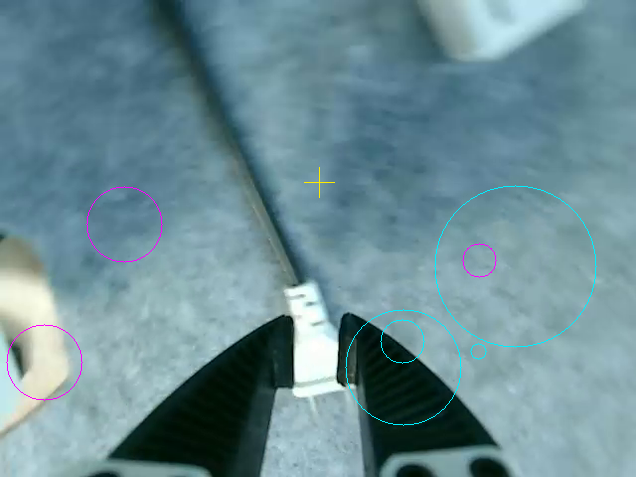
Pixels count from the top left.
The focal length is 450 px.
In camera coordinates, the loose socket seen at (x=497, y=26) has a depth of 0.136 m.
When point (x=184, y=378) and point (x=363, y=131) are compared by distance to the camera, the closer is point (x=363, y=131).
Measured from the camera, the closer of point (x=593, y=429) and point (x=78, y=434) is point (x=78, y=434).
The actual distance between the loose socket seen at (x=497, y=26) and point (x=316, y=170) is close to 0.069 m.
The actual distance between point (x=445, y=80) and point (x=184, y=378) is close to 0.141 m.
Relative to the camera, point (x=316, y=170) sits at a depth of 0.145 m.
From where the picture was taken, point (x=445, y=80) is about 0.141 m away.
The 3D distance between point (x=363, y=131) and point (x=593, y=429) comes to 0.229 m.
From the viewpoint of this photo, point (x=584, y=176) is 0.170 m away.
